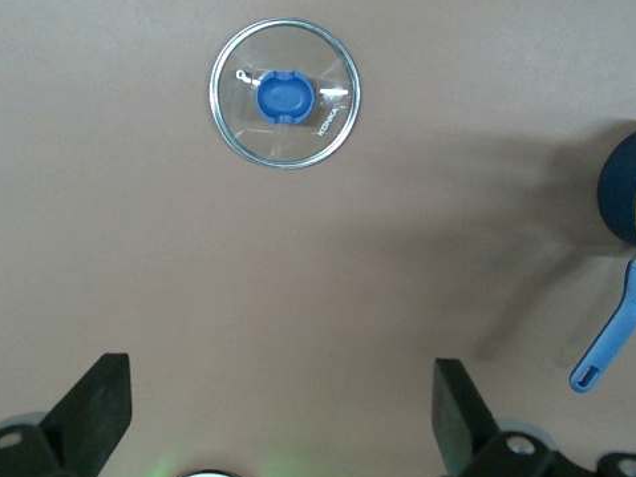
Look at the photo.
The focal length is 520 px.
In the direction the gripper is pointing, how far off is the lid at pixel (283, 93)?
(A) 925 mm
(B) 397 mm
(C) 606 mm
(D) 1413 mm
B
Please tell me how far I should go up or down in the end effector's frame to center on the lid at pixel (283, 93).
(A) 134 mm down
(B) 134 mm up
B
